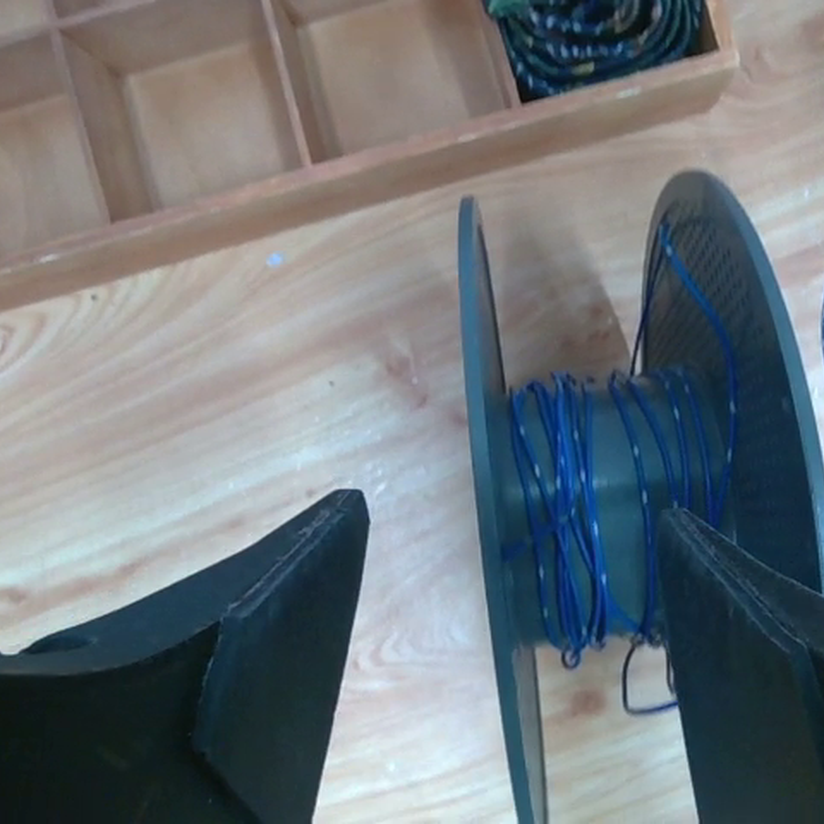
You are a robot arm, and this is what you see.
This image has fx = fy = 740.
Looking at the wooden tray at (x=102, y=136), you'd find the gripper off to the right in this shot.
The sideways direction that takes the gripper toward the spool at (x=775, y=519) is right.
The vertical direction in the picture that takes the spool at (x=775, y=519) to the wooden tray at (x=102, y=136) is up.
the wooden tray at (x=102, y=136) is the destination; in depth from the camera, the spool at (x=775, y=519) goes farther
